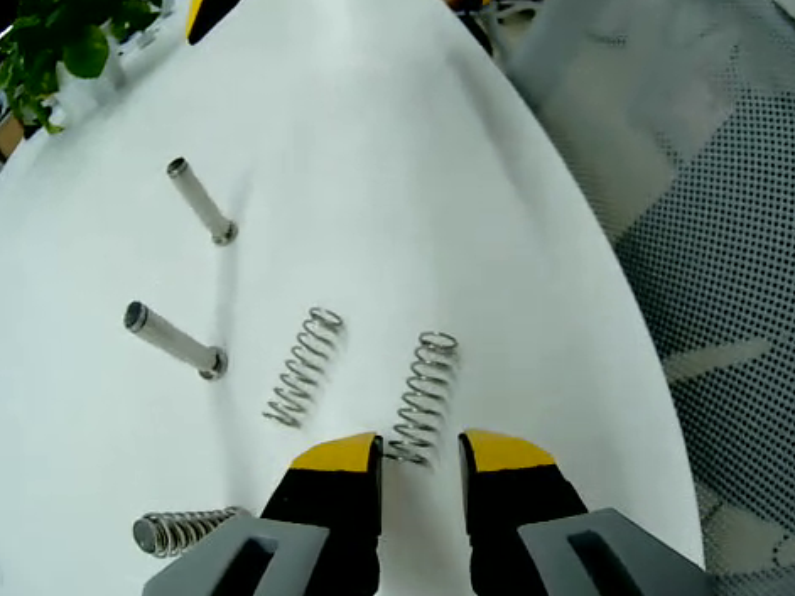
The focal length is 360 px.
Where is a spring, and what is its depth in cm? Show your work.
Pixel: (429, 379)
Endpoints: (406, 392), (445, 403)
Size in pixels = sqrt((445 - 406)**2 + (403 - 392)**2) = 41 px
Real size ~ 1.6 cm
Distance from the camera = focal length * real size / size in pixels = 360 * 1.6 / 41 = 14.0 cm
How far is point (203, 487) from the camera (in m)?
0.120
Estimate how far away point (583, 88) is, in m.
0.211
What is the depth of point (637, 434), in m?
0.119
